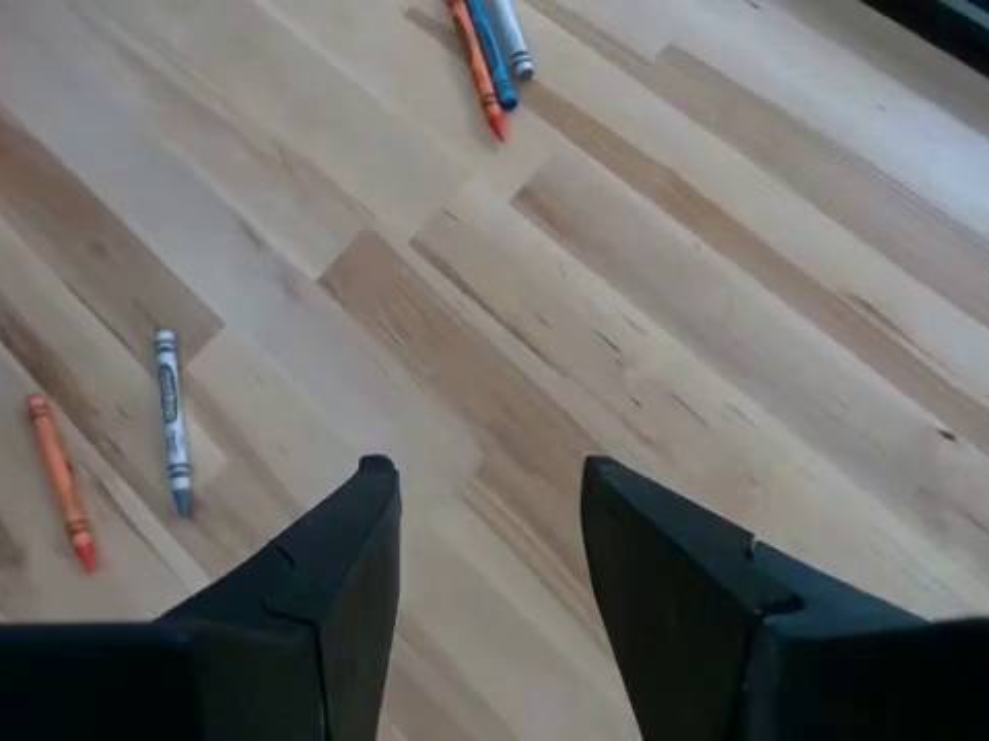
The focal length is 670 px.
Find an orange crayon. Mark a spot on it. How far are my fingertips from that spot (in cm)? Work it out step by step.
Where the fingertips would meet: at (501, 484), depth ≈ 10.9 cm
Orange crayon: at (42, 418), depth ≈ 32.7 cm
Forward = object depth - fingertip depth = 32.7 - 10.9 = 21.8 cm
Right of the fingertips ≈ -20.6 cm
Down from the fingertips ≈ 0.5 cm
Total distance = √(forward² + right² + down²) = √(21.8² + (-20.6)² + 0.5²) = 30.0 cm
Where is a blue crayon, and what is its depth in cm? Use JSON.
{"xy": [503, 89], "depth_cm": 32.4}
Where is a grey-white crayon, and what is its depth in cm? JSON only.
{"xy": [165, 340], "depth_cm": 32.2}
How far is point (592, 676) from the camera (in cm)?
27.6
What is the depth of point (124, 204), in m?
0.347
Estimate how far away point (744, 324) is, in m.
0.295
